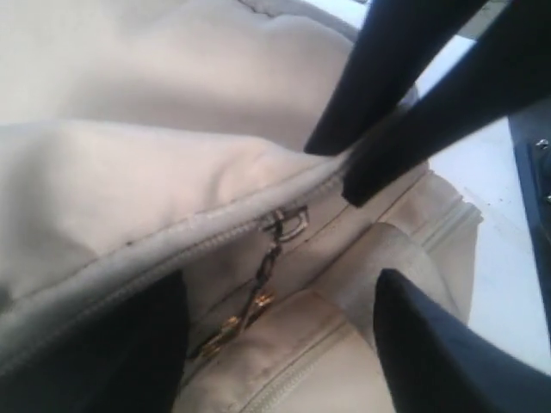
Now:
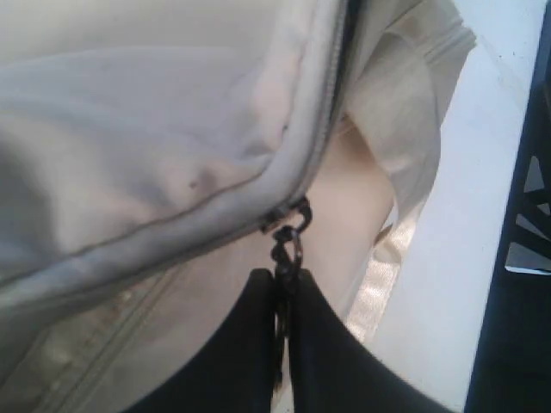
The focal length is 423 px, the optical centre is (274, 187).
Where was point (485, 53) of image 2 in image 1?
[475, 203]
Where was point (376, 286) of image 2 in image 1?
out of view
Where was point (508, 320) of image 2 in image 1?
out of view
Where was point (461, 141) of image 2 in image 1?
[482, 300]
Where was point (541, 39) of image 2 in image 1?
[522, 182]
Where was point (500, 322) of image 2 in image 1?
out of view
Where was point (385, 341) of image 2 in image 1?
out of view
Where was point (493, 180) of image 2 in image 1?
[529, 340]
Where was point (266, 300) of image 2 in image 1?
on the gripper
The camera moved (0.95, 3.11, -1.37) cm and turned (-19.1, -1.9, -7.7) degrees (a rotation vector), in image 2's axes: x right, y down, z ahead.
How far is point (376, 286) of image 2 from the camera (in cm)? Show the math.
Same point in image 1: out of view, so can't triangulate
Depth by eye ≈ 25.8 cm
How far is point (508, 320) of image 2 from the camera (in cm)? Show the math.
Same point in image 1: out of view, so can't triangulate
Depth by eye ≈ 42.3 cm
